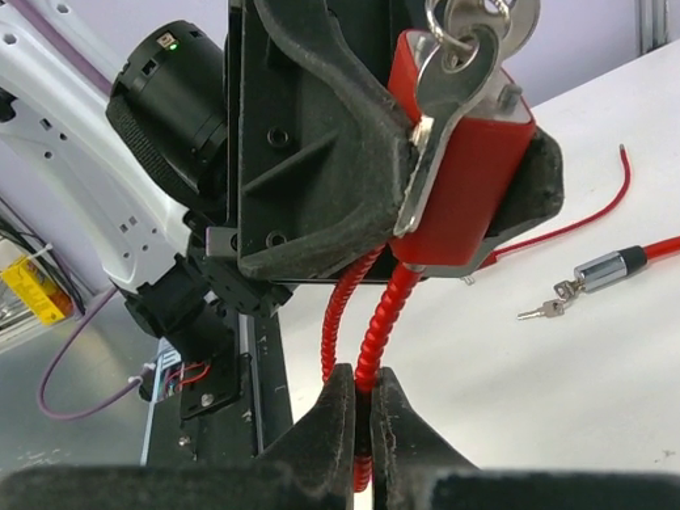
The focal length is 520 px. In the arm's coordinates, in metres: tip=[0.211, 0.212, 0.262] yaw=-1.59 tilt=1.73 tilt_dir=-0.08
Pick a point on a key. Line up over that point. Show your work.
Key: pixel (451, 63)
Where the gripper would land: (366, 376)
Error right in the image: about 0.044 m
Error up in the image: about -0.020 m (measured in the arm's xy plane; from this camera angle, the point appears above the landing spot)
Image right, in the arm's axes = (cos(yaw), sin(yaw)) = (cos(-1.59), sin(-1.59)) = (-0.019, -1.000)
Image up, in the arm's axes = (-sin(yaw), cos(yaw)) = (1.000, -0.019)
Move = error right * image right + error up * image up = 0.044 * (-0.019, -1.000) + (-0.020) * (1.000, -0.019) = (-0.021, -0.044) m
Goal = tip + move = (0.211, 0.212) + (-0.021, -0.044) = (0.190, 0.168) m
Length of the move = sqrt((-0.021)^2 + (-0.044)^2) = 0.049 m
Already lined up (within 0.02 m)? 0.049 >= 0.02, so no
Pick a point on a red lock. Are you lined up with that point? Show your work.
Red lock: pixel (471, 176)
Where the gripper would land: (366, 376)
Error right in the image: about 0.043 m
Error up in the image: about -0.026 m (measured in the arm's xy plane; from this camera angle, the point appears above the landing spot)
Image right, in the arm's axes = (cos(yaw), sin(yaw)) = (cos(-1.59), sin(-1.59)) = (-0.019, -1.000)
Image up, in the arm's axes = (-sin(yaw), cos(yaw)) = (1.000, -0.019)
Move = error right * image right + error up * image up = 0.043 * (-0.019, -1.000) + (-0.026) * (1.000, -0.019) = (-0.027, -0.043) m
Goal = tip + move = (0.211, 0.212) + (-0.027, -0.043) = (0.184, 0.169) m
Length of the move = sqrt((-0.027)^2 + (-0.043)^2) = 0.051 m
Lined up (within 0.02 m)? 0.051 >= 0.02, so no
